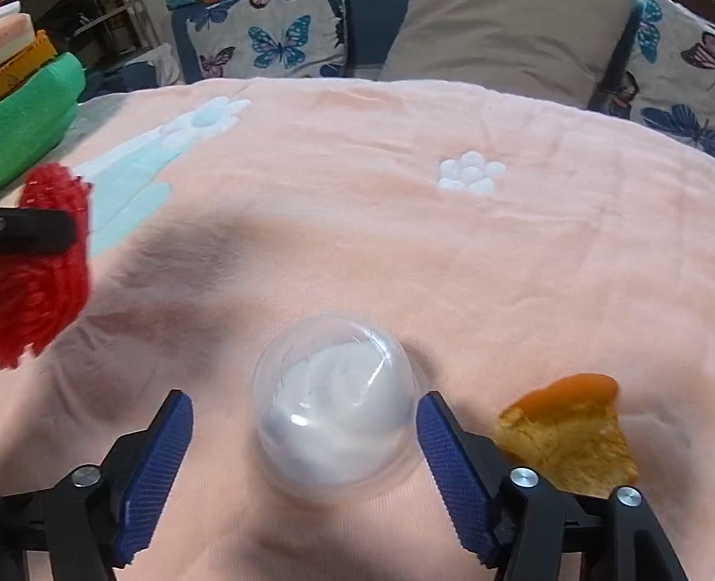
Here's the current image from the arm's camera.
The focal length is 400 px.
[request] I'd like to know the distance between the green cushion located at (13,131) and the blanket located at (430,241). Give it in cm.
[reply] 47.8 centimetres
[request] Depth comparison between the green cushion located at (13,131) and the blanket located at (430,241): which is farther?
[reply] the green cushion
[request] Which is closer: the spot at (504,445), the spot at (258,155)?
[reply] the spot at (504,445)
[request] Give the depth of the spot at (233,34) relative to the camera. Give it in cm.
[reply] 95.9 centimetres
[request] Tell me the distance between the spot at (258,155) and the spot at (486,26). Give it in cm.
[reply] 71.7 centimetres
[request] So how far away from us is the spot at (384,305) in this picture? Give it in cm.
[reply] 16.8 centimetres
